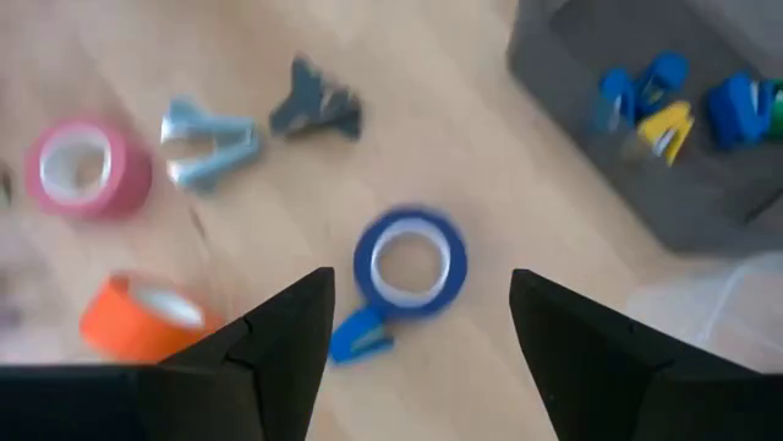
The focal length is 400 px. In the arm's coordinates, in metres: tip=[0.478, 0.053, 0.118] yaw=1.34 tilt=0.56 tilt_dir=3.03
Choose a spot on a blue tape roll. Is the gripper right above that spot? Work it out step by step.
Blue tape roll: at (411, 263)
Going straight down, the gripper lands at: (425, 294)
Error right in the image ~ -0.007 m
Error up in the image ~ 0.019 m
Image right, in the arm's axes = (cos(yaw), sin(yaw)) = (cos(1.34), sin(1.34)) = (0.229, 0.973)
Image up, in the arm's axes = (-sin(yaw), cos(yaw)) = (-0.973, 0.229)
Move = error right * image right + error up * image up = -0.007 * (0.229, 0.973) + 0.019 * (-0.973, 0.229) = (-0.020, -0.002) m
Target = tip + move = (0.478, 0.053) + (-0.020, -0.002) = (0.458, 0.051) m
Distance to move = sqrt((-0.020)**2 + (-0.002)**2) = 0.02010 m
Lined up (within 0.02 m)? 0.02010 >= 0.02, so no
